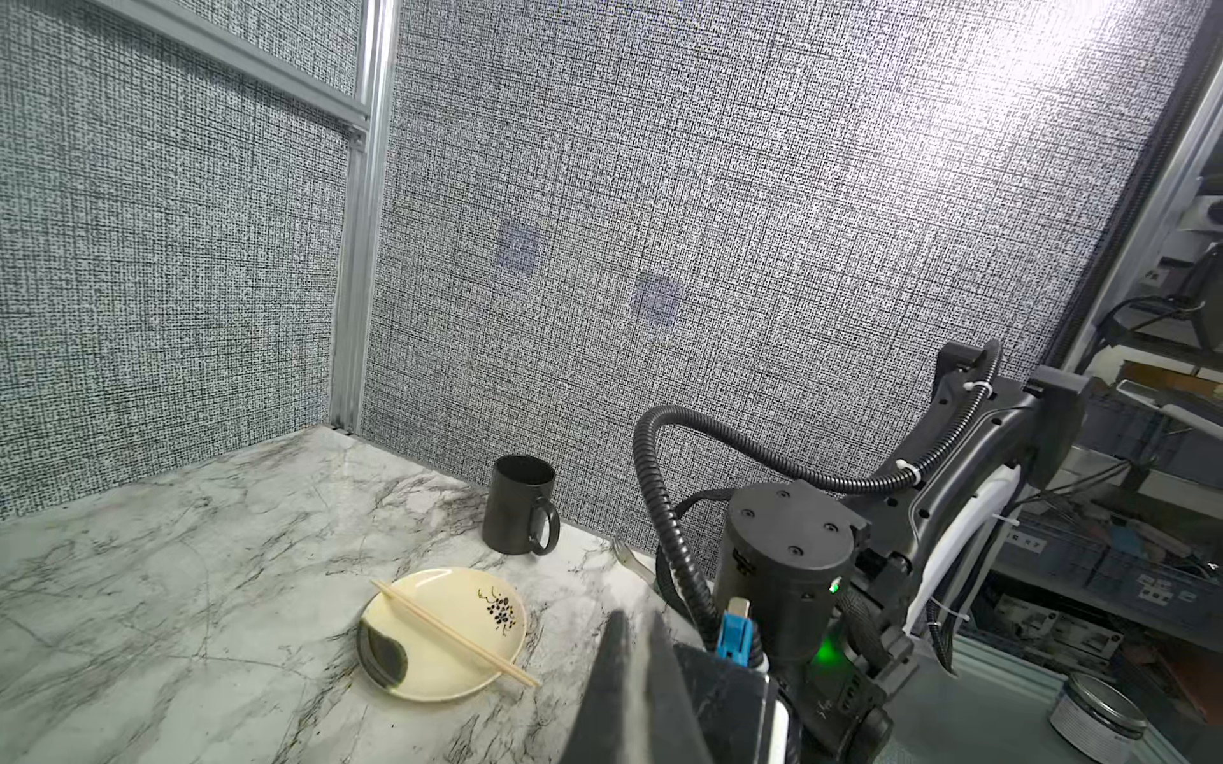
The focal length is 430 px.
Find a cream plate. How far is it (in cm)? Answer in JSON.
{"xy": [430, 675], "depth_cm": 36.6}
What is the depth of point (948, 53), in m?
0.504
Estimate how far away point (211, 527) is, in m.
0.448
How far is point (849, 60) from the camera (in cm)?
52.7
